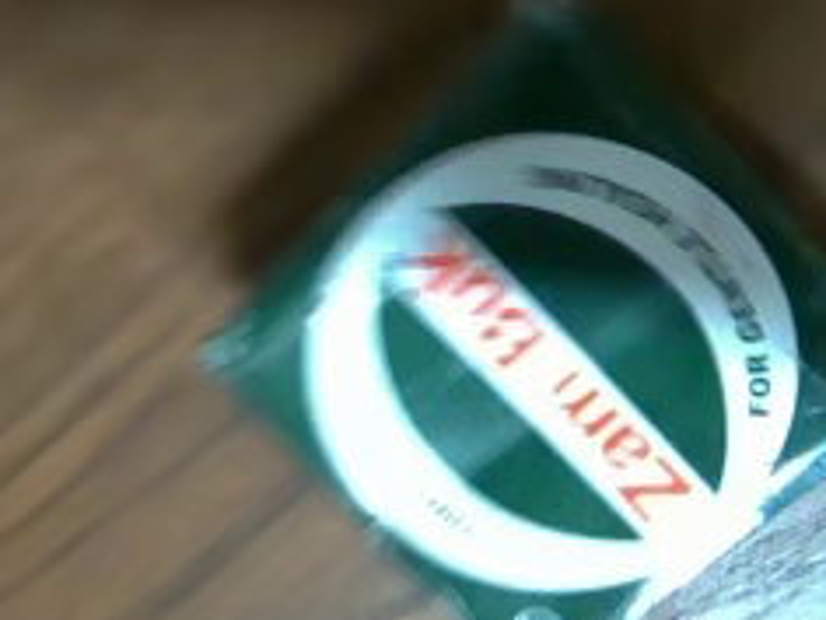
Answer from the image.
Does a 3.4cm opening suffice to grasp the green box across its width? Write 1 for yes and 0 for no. 0
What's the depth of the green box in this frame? 13.0cm
